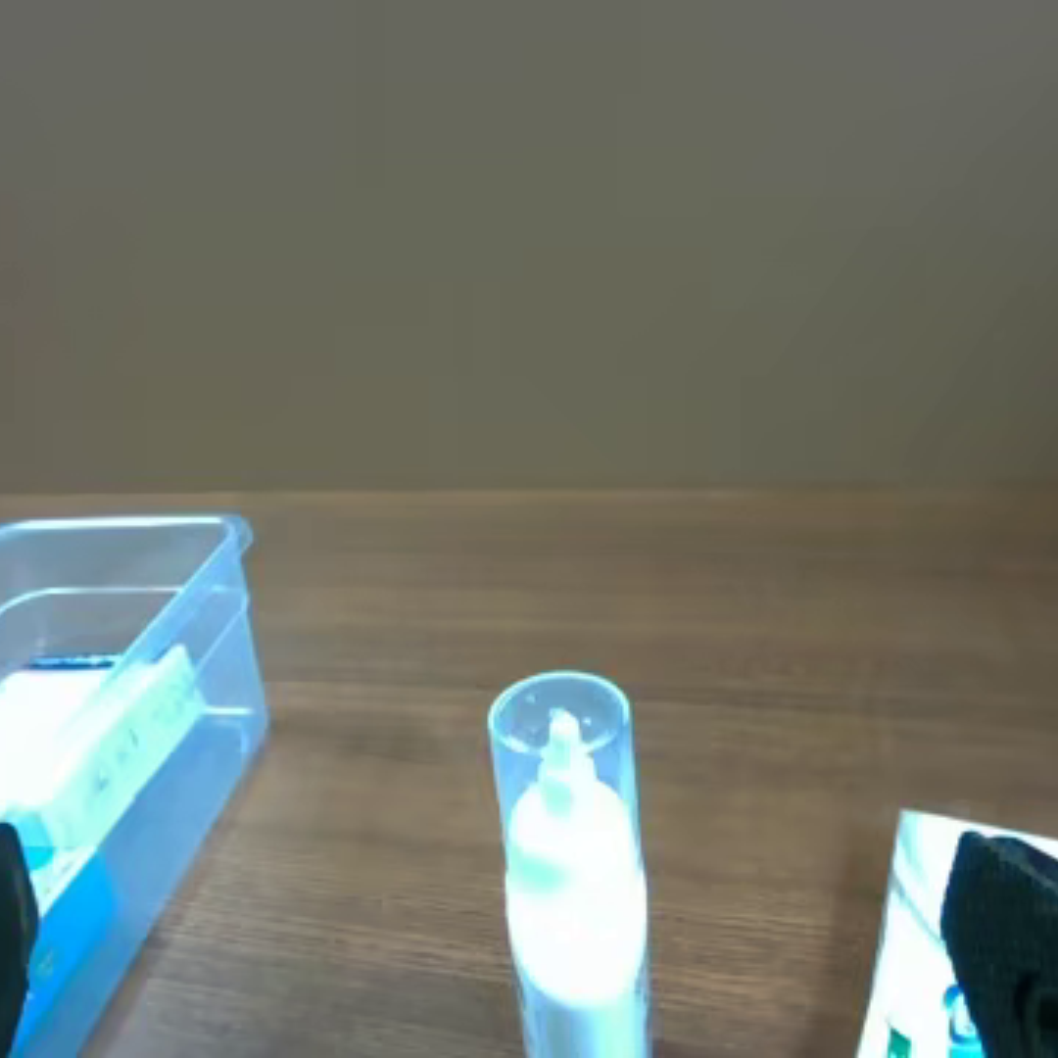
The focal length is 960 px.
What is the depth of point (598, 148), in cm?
52.5
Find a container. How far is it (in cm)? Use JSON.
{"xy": [101, 601], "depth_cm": 42.2}
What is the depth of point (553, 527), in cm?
58.1
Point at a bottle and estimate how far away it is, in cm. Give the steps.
Location: (559, 715)
Edges: (505, 873), (643, 861)
Size in the image = √((643 - 505)² + (873 - 861)²) = 139 px
True size ≈ 2.9 cm
Depth = focal length × true size / size in the image = 960 × 2.9 / 139 = 20.0 cm
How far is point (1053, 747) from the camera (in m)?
0.363
